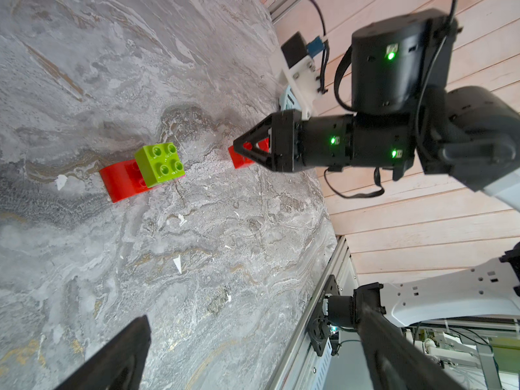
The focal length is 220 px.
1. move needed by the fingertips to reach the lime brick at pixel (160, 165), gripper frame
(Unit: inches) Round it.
3 inches left, 1 inch up and 5 inches forward, gripper frame.
